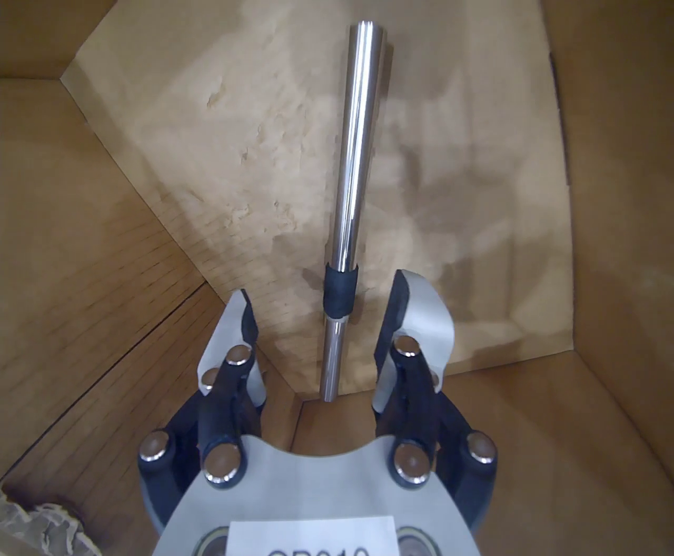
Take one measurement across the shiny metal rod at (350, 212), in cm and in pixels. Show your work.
True span ≈ 21.8 cm
Edges: (330, 401), (372, 21)
Span in pixels = √((372 - 330)² + (401 - 21)²) = 382 px
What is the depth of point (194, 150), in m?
0.137
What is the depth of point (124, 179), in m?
0.148
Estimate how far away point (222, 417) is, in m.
0.068
